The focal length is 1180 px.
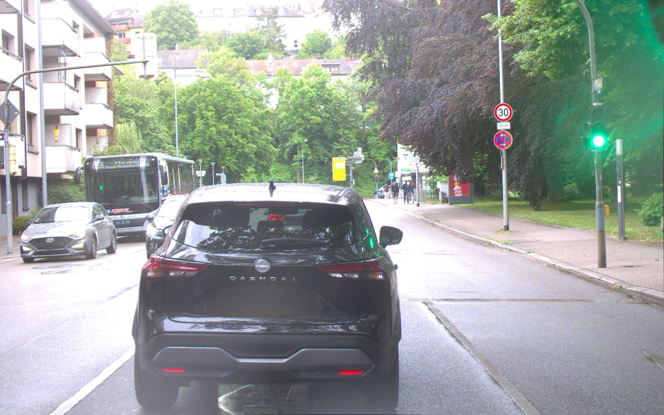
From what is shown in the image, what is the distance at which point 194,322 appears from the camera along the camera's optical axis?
7.48 metres

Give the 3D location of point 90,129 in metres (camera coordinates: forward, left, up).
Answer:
(63.44, 12.80, 3.90)

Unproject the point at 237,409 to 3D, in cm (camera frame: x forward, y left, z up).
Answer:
(794, 62, -137)

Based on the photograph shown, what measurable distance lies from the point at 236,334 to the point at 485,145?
197 ft

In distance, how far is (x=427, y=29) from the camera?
184 feet

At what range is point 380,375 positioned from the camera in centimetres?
741

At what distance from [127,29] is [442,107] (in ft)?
92.5

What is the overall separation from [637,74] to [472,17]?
832 inches

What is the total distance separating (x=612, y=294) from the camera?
18115 mm

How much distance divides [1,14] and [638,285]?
30.1 metres

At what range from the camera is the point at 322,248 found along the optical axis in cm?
747

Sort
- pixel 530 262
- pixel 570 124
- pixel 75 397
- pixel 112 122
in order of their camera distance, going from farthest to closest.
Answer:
1. pixel 112 122
2. pixel 570 124
3. pixel 530 262
4. pixel 75 397

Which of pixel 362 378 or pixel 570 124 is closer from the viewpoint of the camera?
pixel 362 378

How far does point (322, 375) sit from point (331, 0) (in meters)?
57.1

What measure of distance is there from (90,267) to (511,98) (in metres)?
24.7

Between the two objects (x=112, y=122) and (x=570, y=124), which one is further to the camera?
(x=112, y=122)

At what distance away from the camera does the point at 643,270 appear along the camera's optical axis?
21.3 metres

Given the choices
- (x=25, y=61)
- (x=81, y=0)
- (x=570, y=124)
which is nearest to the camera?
(x=25, y=61)

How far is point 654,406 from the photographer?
8652mm

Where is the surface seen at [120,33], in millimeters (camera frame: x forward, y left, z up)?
(75016, 13268, 10690)

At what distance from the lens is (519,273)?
22.2 metres

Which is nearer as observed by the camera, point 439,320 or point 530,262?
point 439,320

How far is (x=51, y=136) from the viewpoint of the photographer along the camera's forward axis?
167 ft
